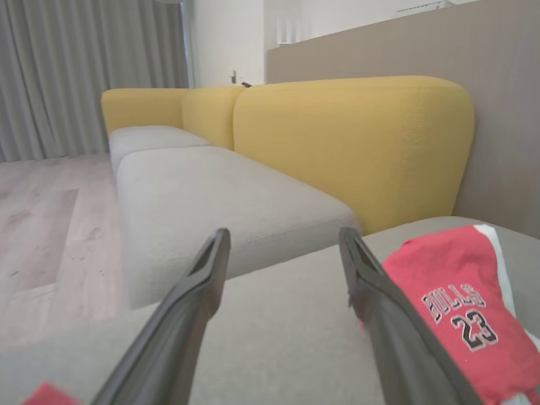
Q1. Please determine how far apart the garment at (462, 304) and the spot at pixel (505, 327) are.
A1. ~0.04m

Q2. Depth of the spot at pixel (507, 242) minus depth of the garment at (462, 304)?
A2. ~0.23m

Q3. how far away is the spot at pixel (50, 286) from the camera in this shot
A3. ~0.94m

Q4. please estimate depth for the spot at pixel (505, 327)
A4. ~0.23m

